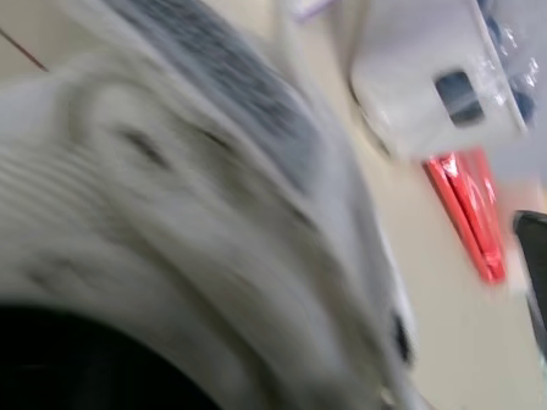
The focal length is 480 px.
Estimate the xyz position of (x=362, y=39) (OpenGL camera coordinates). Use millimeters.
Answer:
(67, 125, -354)

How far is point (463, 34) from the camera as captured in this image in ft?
0.933

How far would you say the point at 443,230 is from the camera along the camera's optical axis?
0.464m

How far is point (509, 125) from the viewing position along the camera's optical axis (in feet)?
1.027

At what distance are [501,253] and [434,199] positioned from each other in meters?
0.154

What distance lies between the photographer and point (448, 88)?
30.9 centimetres

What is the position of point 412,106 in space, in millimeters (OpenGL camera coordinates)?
(98, 70, -331)

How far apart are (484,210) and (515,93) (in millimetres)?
233

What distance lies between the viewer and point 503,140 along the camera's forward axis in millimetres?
326

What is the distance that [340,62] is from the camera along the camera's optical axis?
1.194 feet

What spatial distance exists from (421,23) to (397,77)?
0.038m

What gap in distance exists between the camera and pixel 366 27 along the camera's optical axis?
35.7 cm

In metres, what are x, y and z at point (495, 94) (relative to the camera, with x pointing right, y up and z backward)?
(0.143, 0.072, -0.299)

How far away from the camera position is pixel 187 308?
11.5 centimetres

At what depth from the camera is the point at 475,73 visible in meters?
0.294
